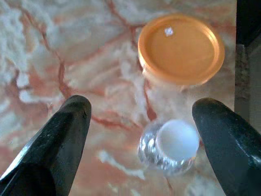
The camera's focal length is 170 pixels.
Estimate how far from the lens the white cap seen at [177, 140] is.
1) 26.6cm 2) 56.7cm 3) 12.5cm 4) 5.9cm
3

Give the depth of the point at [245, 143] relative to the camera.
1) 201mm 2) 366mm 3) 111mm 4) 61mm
4

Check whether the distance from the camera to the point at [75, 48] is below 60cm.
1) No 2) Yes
2

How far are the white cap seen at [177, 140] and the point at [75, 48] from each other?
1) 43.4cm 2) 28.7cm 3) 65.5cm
2

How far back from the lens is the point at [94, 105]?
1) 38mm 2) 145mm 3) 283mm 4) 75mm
3

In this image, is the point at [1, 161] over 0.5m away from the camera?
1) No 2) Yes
1

